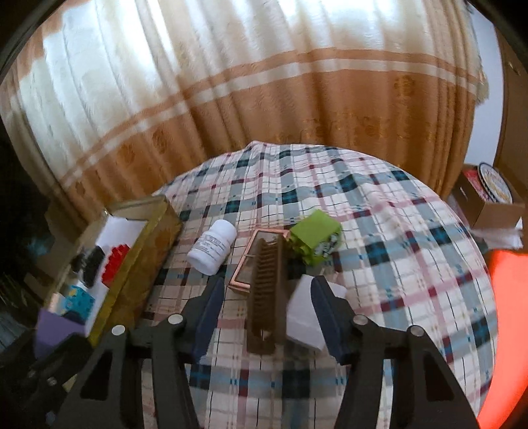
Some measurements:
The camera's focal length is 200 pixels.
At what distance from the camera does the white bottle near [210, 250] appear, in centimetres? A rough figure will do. 19
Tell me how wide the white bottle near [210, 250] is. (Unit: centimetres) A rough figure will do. 3
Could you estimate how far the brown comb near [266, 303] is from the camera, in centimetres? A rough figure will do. 14
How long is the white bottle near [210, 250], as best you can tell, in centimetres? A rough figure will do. 6
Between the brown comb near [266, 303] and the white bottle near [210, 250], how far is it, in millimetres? 82
